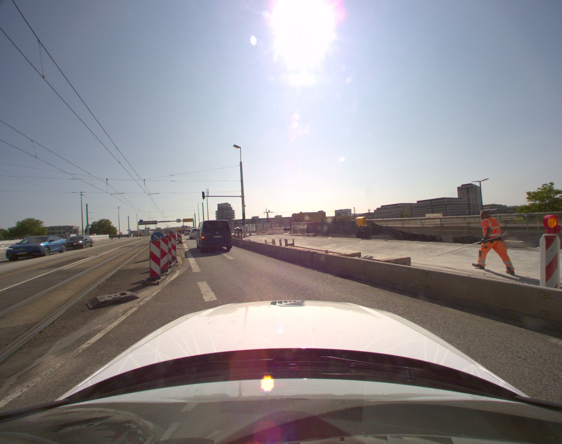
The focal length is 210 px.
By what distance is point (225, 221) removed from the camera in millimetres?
12581

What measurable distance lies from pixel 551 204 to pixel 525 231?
43357 millimetres

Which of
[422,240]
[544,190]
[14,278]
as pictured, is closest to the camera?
[14,278]

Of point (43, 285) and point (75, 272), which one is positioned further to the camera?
point (75, 272)

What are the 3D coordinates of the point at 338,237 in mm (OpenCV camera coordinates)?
(4587, 1433, 17903)

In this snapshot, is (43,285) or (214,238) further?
(214,238)

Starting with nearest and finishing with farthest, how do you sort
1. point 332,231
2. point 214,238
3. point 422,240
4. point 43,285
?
point 43,285, point 214,238, point 422,240, point 332,231

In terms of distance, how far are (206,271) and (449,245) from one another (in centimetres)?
1122

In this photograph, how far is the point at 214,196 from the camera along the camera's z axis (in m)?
26.2

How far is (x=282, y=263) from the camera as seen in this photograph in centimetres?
817

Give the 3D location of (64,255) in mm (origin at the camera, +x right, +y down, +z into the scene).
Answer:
(-16194, 2522, 15435)

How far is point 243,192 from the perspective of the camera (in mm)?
27994

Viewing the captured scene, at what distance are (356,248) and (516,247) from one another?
630 cm

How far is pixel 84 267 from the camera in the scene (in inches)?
355

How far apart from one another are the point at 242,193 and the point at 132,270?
20.9 metres

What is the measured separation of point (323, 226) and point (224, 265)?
15068 millimetres

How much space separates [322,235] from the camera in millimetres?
22165

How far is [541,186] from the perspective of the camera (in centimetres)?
3790

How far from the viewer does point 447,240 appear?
39.9 feet

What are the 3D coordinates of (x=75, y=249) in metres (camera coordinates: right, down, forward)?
(-21.34, 2.90, 21.47)

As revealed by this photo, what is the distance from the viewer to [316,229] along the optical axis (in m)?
22.9

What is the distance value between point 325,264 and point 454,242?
969cm

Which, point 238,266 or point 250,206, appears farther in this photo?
point 250,206
